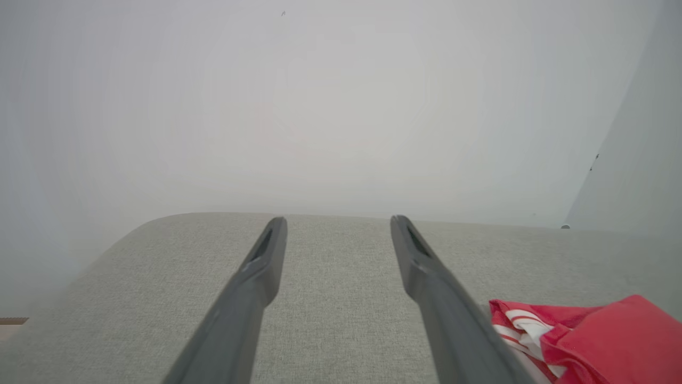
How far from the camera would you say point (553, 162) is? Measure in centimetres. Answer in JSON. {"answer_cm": 59.8}
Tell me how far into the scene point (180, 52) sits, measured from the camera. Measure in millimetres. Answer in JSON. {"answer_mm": 455}
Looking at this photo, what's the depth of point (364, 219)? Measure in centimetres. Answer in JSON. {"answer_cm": 46.2}
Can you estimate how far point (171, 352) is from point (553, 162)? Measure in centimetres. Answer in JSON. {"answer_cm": 77.9}
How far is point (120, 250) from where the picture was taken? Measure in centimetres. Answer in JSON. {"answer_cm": 37.6}
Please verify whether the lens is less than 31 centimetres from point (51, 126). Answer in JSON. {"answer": false}
